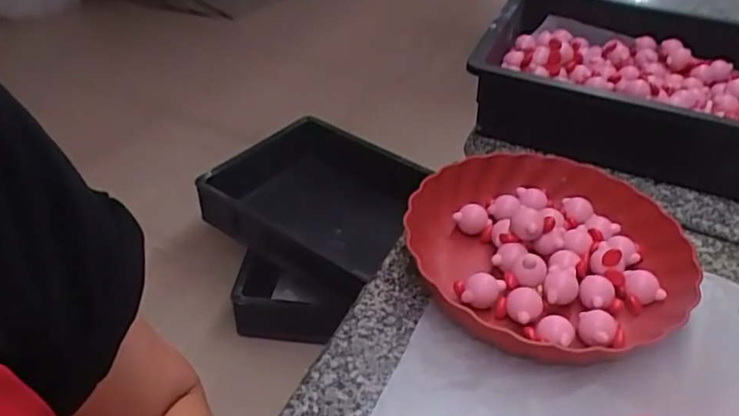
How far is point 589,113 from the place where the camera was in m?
0.655

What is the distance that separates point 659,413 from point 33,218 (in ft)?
1.377

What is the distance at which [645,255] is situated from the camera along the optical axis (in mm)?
544

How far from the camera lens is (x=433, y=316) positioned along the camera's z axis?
49.5 centimetres

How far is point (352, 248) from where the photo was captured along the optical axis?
158.9 centimetres

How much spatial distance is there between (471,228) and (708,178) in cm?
27.9

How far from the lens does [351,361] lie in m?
0.463

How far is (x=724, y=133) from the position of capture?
1.953ft

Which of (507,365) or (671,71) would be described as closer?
(507,365)

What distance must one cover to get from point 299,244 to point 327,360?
3.019ft

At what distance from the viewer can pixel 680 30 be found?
33.76 inches

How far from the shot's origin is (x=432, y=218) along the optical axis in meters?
0.578

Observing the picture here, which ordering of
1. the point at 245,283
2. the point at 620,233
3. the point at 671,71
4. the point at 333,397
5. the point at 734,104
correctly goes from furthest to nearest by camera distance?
the point at 245,283 > the point at 671,71 > the point at 734,104 > the point at 620,233 > the point at 333,397

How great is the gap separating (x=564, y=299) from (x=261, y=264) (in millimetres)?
1052

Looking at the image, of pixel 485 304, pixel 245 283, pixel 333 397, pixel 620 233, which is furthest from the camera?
pixel 245 283

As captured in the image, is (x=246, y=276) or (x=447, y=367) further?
(x=246, y=276)

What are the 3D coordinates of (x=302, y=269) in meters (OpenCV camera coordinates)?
(-0.156, 0.145, 1.398)

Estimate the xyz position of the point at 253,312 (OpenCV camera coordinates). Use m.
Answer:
(-0.266, 0.239, 1.369)

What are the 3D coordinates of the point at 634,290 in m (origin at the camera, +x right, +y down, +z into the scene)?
(0.232, 0.073, 0.512)

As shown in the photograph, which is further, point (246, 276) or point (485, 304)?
point (246, 276)

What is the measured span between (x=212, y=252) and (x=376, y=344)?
1175 mm

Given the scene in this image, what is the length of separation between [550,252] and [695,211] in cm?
20.4

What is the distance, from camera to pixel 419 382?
0.450 metres
